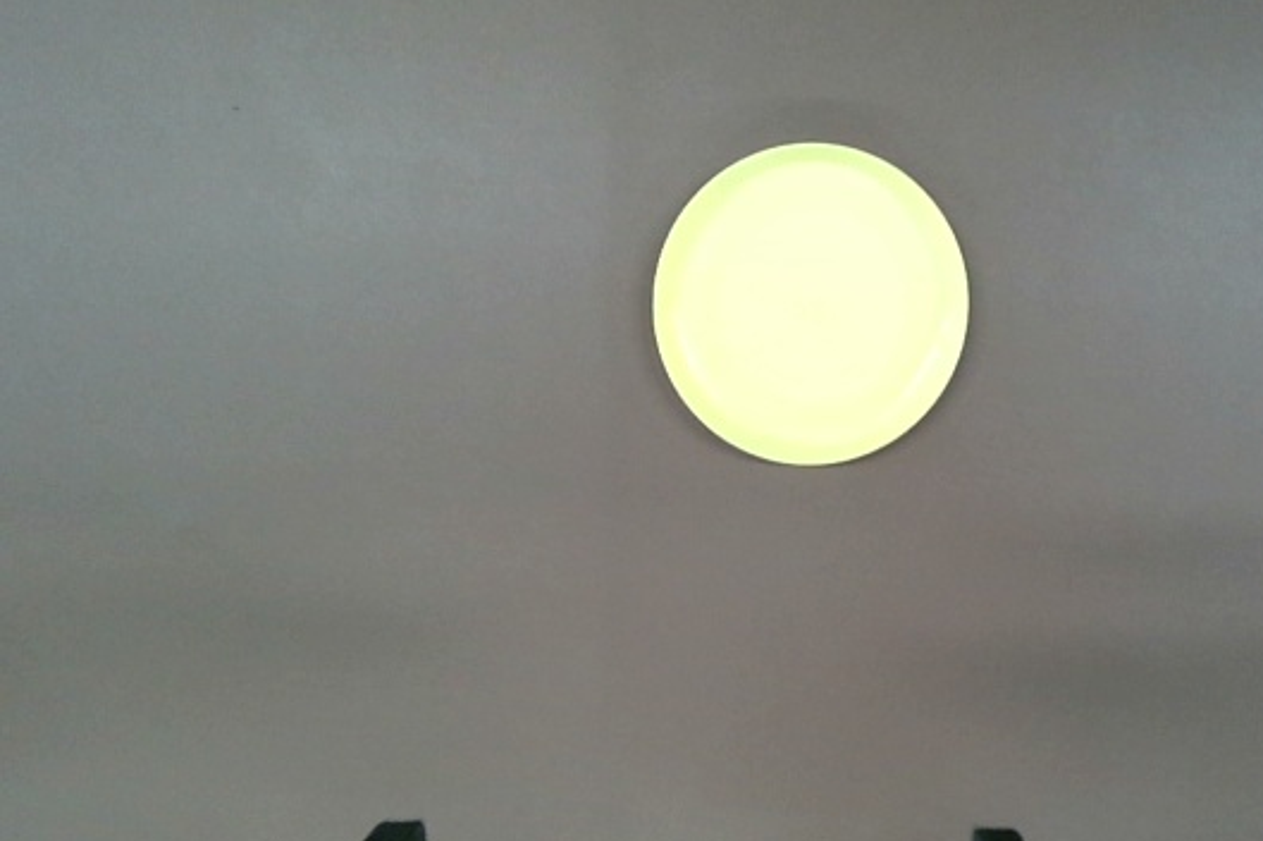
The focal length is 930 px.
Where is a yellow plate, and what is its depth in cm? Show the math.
Pixel: (808, 285)
Edge pixels: (811, 144), (811, 464)
Apparent size = 464 - 144 = 320 px
Physical size ≈ 18.5 cm
Distance from the camera = focal length × physical size / apparent size = 930 × 18.5 / 320 = 53.8 cm
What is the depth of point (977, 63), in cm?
52.4
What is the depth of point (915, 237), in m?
0.539
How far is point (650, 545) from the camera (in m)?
0.590
